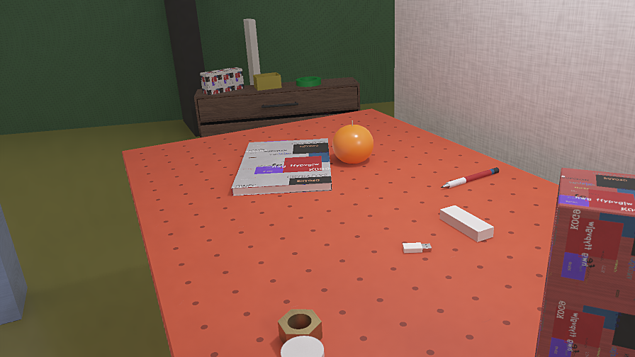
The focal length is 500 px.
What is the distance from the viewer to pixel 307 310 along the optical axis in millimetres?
511

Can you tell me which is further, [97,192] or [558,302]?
[97,192]

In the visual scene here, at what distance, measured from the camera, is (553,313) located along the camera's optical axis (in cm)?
32.1

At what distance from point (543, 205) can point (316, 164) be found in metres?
0.391

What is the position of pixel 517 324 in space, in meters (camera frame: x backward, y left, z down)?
(-0.505, -0.203, 0.148)

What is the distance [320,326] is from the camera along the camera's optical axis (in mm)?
494

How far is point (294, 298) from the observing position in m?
0.566

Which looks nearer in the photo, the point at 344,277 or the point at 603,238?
the point at 603,238

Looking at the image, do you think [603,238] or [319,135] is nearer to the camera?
[603,238]

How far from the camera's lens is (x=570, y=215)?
29.4 cm

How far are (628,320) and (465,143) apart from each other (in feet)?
2.826

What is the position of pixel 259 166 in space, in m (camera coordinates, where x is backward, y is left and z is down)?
(-0.932, 0.109, -0.023)

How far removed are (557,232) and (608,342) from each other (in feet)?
0.264

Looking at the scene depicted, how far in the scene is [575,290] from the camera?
0.309 metres

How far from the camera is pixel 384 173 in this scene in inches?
35.52

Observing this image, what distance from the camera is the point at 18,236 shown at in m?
2.179

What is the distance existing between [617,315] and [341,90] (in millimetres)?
1943
